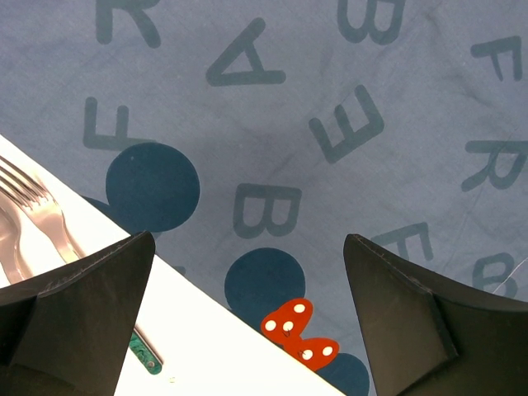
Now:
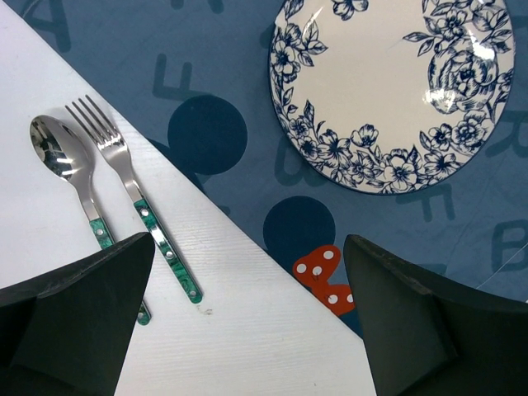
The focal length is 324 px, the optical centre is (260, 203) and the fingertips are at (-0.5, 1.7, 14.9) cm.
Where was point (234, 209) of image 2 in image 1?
[190, 269]
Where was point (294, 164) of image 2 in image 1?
[255, 214]
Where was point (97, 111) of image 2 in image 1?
[17, 172]
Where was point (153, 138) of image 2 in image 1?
[88, 195]
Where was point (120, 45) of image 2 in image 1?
[39, 90]
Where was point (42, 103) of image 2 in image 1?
out of view
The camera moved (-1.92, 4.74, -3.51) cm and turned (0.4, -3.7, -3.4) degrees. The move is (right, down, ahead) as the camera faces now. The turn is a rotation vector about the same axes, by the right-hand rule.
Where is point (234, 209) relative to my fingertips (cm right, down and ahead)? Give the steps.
In image 1: (190, 269)
Lens distortion: small
Corrected for the turn = (190, 269) rotated by (-0.4, 3.7, 3.4) degrees = (208, 267)
Shift in y = 267 − 209 = 58 px
Pixels from centre = 267 − 203 = 64 px
Depth = (focal length × move down − pixels from centre × move ahead) ÷ shift = (324 × 4.74 − 64 × (-3.51)) ÷ 58 = (1535.76 − (-224.64)) ÷ 58 = 1760.4 ÷ 58 = 30.4 cm
Right of the camera = (x − centre x) × depth ÷ focal length = (234 − 260) × 30.4 ÷ 324 = -2.4 cm
Down from the camera = (y − centre y) × depth ÷ focal length = (209 − 203) × 30.4 ÷ 324 = 0.6 cm
Offset = (right, down, depth) − fingertips = (-2.4, 0.6, 30.4) − (-0.5, 1.7, 14.9) = (-1.9, -1.1, 15.5) cm
If I closed now, would that point be between the fingertips? no
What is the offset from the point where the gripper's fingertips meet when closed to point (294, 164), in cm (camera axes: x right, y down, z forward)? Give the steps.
In image 1: (255, 214)
Lens distortion: small
Corrected for the turn = (255, 214) rotated by (-0.4, 3.7, 3.4) degrees = (275, 217)
Shift in y = 217 − 164 = 53 px
Pixels from centre = 217 − 203 = 14 px
Depth = (focal length × move down − pixels from centre × move ahead) ÷ shift = (324 × 4.74 − 14 × (-3.51)) ÷ 53 = (1535.76 − (-49.14)) ÷ 53 = 1584.9 ÷ 53 = 29.9 cm
Right of the camera = (x − centre x) × depth ÷ focal length = (294 − 260) × 29.9 ÷ 324 = 3.1 cm
Down from the camera = (y − centre y) × depth ÷ focal length = (164 − 203) × 29.9 ÷ 324 = -3.6 cm
Offset = (right, down, depth) − fingertips = (3.1, -3.6, 29.9) − (-0.5, 1.7, 14.9) = (3.6, -5.3, 15.0) cm
If I closed now, would that point be between the fingertips? no
